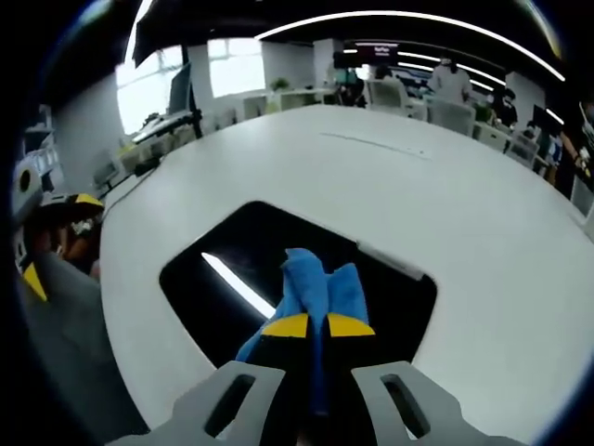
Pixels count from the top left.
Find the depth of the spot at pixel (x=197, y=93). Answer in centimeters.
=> approx. 321.4 cm
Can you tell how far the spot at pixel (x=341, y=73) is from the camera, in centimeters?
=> approx. 297.8 cm
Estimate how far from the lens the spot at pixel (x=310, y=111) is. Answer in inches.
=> approx. 32.1 in
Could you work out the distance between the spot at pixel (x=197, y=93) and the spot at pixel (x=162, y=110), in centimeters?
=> approx. 94.0 cm
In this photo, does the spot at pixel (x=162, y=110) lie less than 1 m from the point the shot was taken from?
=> nope
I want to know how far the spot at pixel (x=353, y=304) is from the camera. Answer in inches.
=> approx. 4.7 in
